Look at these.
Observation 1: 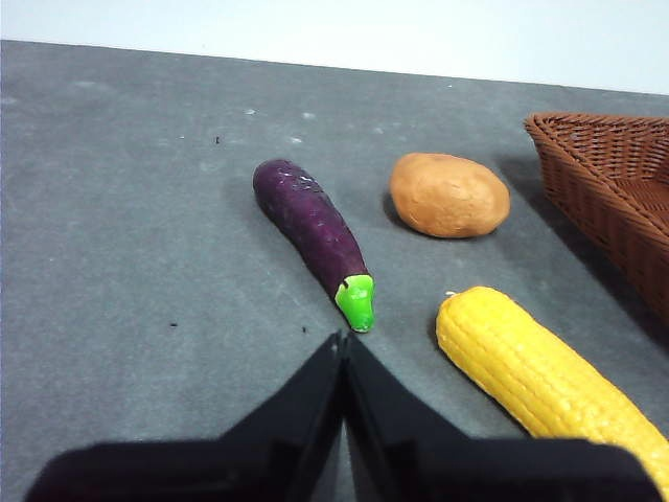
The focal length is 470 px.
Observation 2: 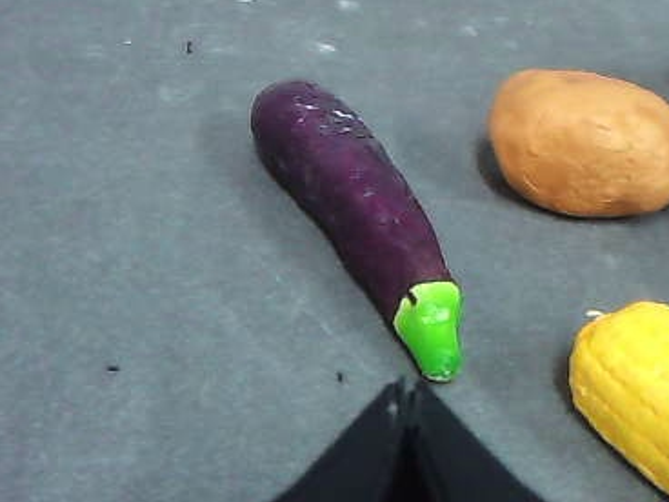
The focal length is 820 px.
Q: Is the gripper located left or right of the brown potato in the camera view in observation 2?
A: left
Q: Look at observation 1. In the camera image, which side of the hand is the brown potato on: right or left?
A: right
